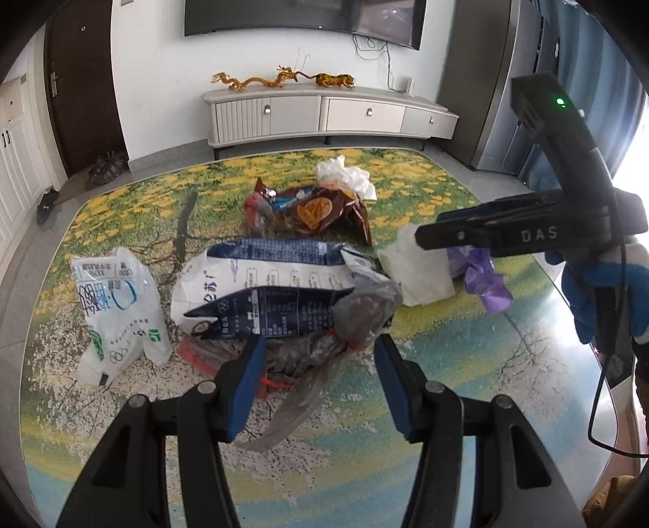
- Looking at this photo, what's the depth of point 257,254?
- 16 cm
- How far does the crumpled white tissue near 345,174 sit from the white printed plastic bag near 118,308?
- 25 cm
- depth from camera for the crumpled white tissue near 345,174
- 25 cm
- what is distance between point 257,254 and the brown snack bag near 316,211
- 6 cm
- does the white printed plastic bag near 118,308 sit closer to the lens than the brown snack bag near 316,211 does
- Yes
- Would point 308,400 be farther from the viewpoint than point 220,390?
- Yes
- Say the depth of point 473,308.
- 18 cm
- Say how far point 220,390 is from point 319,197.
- 16 cm
